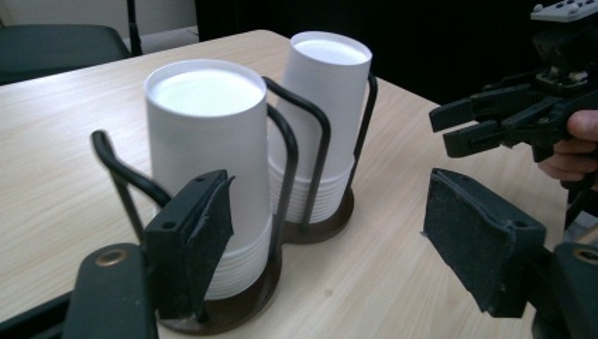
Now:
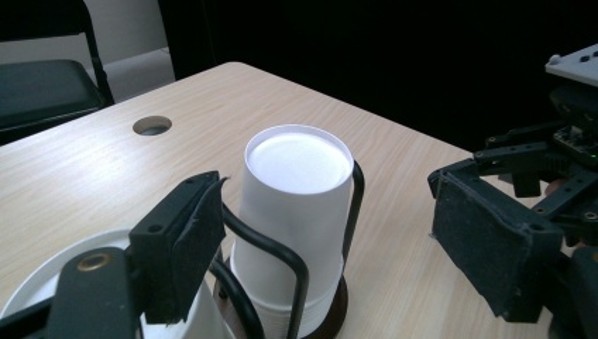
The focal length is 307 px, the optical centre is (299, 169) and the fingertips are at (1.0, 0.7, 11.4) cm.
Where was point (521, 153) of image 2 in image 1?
[509, 92]
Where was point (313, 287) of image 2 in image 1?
[330, 165]
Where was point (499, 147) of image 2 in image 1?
[492, 90]
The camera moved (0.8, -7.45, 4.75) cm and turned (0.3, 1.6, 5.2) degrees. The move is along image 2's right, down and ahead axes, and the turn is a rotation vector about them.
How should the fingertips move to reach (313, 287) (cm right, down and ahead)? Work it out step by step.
Same point in image 1: (330, 165)
Lens distortion: small
Without the rotation = (330, 165) rotated by (-0.3, -1.6, -5.2) degrees = (321, 164)
Shift in y = 164 - 287 = -123 px
Pixels from centre = 164 - 169 = -5 px
Depth = (focal length * move down - pixels from centre * move ahead) / shift = (307 * (-7.45) - (-5) * 4.75) / (-123) = (-2287.15 - (-23.75)) / (-123) = -2263.4 / (-123) = 18.4 cm
Right of the camera = (x - centre x) * depth / focal length = (313 - 299) * 18.4 / 307 = 0.8 cm
Down from the camera = (y - centre y) * depth / focal length = (287 - 169) * 18.4 / 307 = 7.1 cm
Offset = (right, down, depth) - fingertips = (0.8, 7.1, 18.4) - (1.0, 0.7, 11.4) = (-0.2, 6.4, 7.0) cm
Would closing now pinch that exact spot? no
